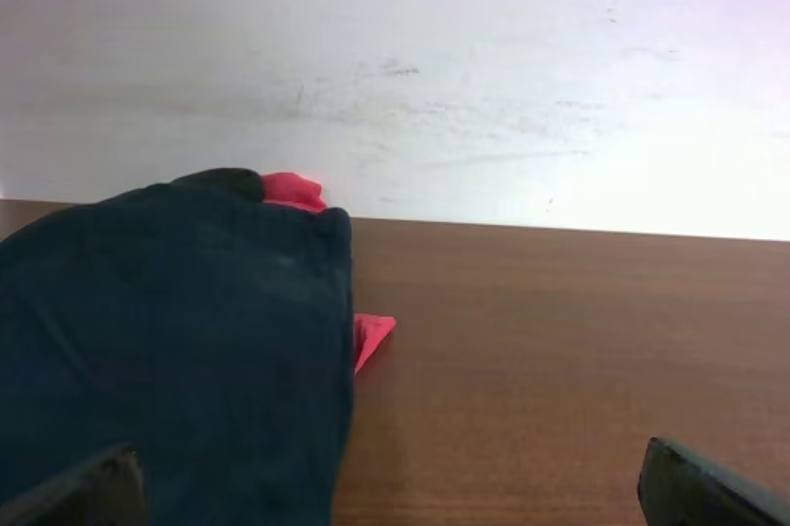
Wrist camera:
For the fingertips to be even with the fabric near (x=143, y=327), the arm must advance twenty centimetres.
To grasp the fabric near (x=143, y=327), the jaws have to slide left.
